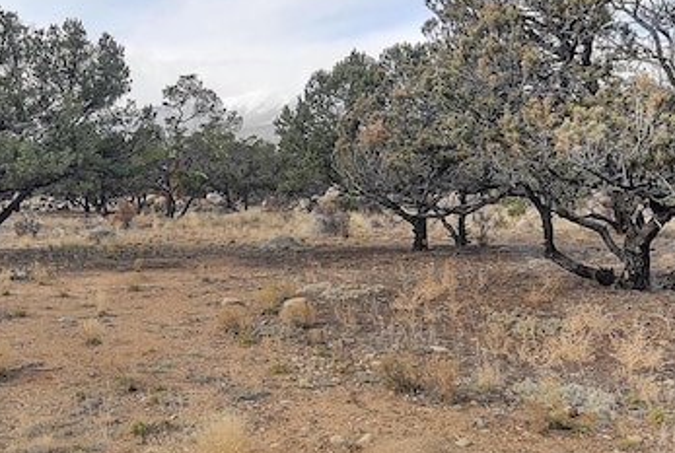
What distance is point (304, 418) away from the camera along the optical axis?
22.5ft

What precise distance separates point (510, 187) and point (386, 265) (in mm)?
4719

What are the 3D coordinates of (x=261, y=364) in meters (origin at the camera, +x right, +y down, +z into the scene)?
(-1.10, 1.95, 8.91)

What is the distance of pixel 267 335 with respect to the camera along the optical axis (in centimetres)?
1055

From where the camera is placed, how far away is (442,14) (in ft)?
53.2

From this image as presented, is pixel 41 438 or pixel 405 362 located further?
pixel 405 362

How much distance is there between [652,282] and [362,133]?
8219mm

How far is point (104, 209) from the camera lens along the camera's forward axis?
4286 centimetres

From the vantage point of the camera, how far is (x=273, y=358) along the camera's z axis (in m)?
9.21

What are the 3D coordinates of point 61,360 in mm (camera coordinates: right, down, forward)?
(-4085, 1994, 8867)

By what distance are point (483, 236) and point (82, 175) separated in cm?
1408

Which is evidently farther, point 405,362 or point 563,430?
point 405,362

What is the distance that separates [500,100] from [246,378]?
7359 millimetres

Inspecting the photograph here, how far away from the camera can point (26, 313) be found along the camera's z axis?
38.5ft

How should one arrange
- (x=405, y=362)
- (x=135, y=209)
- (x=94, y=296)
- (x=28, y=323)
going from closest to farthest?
(x=405, y=362)
(x=28, y=323)
(x=94, y=296)
(x=135, y=209)

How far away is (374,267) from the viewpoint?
58.6ft

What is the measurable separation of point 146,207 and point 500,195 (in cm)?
3121

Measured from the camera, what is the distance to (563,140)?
10.6 metres

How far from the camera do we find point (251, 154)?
3683 cm

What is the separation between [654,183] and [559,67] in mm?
2888

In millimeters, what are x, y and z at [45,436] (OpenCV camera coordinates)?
(-2958, 2137, 6080)

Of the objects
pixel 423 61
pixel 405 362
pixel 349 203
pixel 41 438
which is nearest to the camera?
pixel 41 438

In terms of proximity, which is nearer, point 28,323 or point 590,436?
point 590,436
